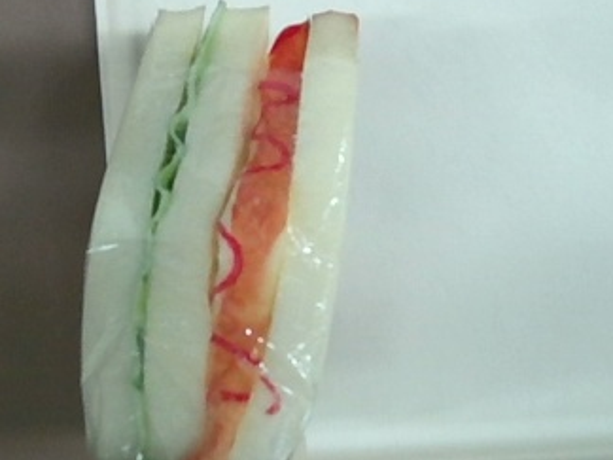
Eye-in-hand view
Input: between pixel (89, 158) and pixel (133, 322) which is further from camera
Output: pixel (89, 158)
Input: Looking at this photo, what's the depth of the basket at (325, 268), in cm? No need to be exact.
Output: No basket in view, so I can't say.
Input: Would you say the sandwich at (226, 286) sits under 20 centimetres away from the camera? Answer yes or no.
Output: yes
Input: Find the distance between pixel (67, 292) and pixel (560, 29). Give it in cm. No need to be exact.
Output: 19 centimetres
